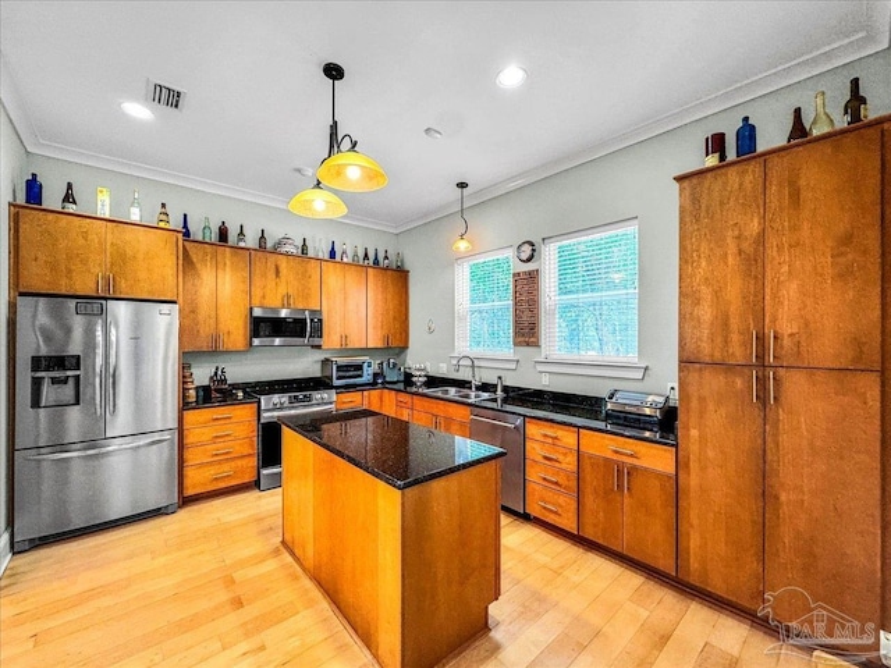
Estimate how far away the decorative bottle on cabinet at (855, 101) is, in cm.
186.5
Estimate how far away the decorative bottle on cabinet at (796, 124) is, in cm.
204.1
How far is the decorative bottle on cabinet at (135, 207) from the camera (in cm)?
331.4
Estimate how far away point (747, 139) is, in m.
2.180
